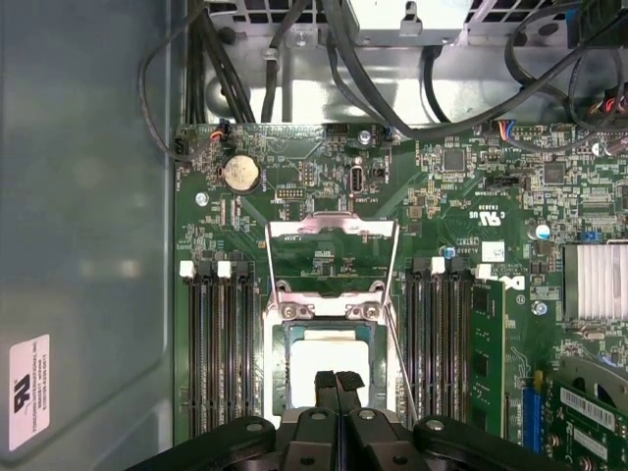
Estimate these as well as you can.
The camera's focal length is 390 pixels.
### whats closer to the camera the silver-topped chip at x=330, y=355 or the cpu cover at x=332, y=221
cpu cover

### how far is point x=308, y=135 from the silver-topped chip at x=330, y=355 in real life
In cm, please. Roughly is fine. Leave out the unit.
13

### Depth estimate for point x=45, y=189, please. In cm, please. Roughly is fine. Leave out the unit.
12

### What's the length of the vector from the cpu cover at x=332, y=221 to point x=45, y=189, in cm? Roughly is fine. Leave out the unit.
11

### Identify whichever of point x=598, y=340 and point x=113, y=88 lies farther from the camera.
point x=598, y=340

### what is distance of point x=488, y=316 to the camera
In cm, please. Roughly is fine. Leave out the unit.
20

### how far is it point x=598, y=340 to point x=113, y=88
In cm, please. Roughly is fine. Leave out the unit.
28

